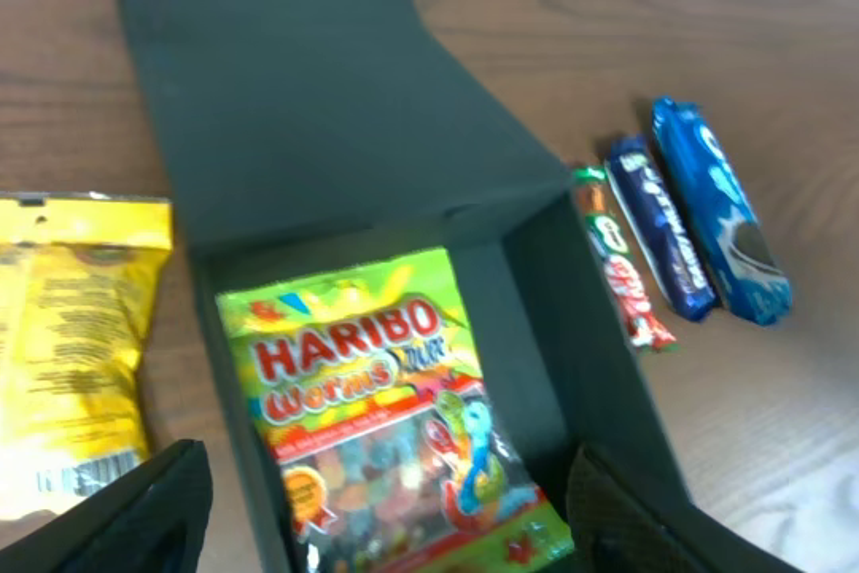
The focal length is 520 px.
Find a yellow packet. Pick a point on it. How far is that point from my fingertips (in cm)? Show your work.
Where the fingertips would meet: at (382, 470), depth ≈ 9.5 cm
Yellow packet: at (29, 276), depth ≈ 22.8 cm
Ahead = object depth - fingertip depth = 22.8 - 9.5 = 13.3 cm
Right of the fingertips ≈ -15.9 cm
Down from the fingertips ≈ -3.9 cm
Total distance = √(ahead² + right² + down²) = √(13.3² + (-15.9)² + (-3.9)²) = 21.1 cm
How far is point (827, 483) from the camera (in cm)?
39.4
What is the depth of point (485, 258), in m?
0.34
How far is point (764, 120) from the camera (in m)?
0.49
